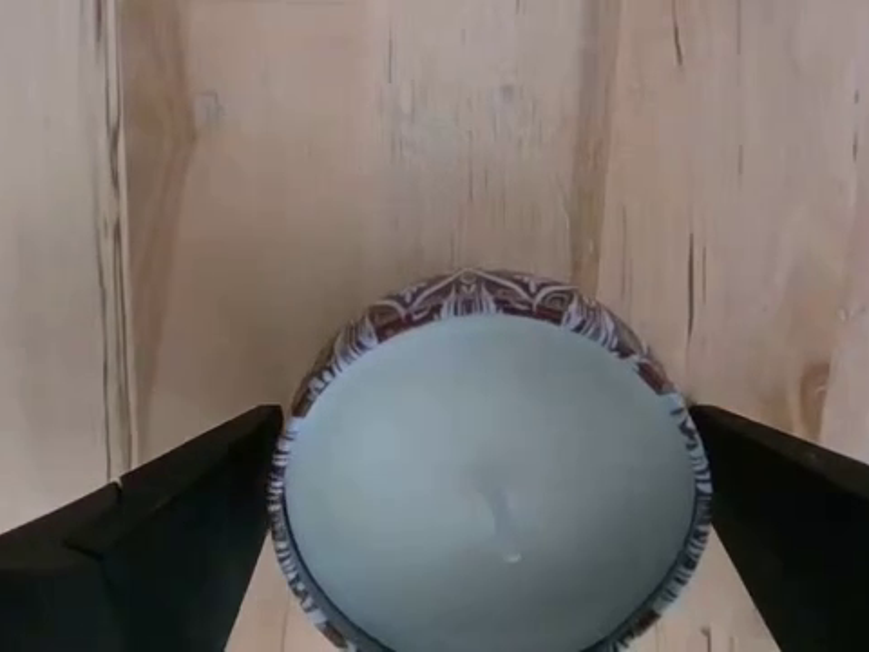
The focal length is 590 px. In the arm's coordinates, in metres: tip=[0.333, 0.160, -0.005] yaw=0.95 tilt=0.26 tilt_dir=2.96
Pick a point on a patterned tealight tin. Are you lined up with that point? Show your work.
Patterned tealight tin: pixel (486, 482)
Where the gripper would land: (499, 427)
Error right in the picture ≈ -0.001 m
Error up in the picture ≈ -0.002 m
Picture right, in the arm's axes = (cos(yaw), sin(yaw)) = (cos(0.95), sin(0.95)) = (0.582, 0.813)
Picture up, in the arm's axes = (-sin(yaw), cos(yaw)) = (-0.813, 0.582)
Move = error right × picture right + error up × picture up = -0.001 × (0.582, 0.813) + (-0.002) × (-0.813, 0.582) = (0.001, -0.002) m
Target = tip + move = (0.333, 0.160) + (0.001, -0.002) = (0.334, 0.158) m
Distance to move = √(0.001² + (-0.002)²) = 0.002 m
Lined up (within 0.02 m)? 0.002 < 0.02, so yes
